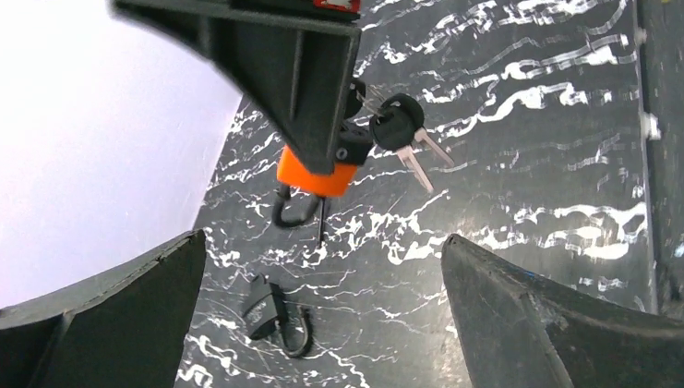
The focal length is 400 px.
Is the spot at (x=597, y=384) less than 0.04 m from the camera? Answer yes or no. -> No.
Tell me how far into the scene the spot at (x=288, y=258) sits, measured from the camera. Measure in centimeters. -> 52.5 cm, roughly.
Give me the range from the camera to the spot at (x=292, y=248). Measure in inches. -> Close to 20.7 in.
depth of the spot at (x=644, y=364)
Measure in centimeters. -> It's 5.6 cm away.
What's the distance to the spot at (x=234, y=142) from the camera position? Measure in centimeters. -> Around 80.9 cm.
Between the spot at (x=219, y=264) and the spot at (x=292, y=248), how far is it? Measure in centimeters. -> Estimated: 17.8 cm.
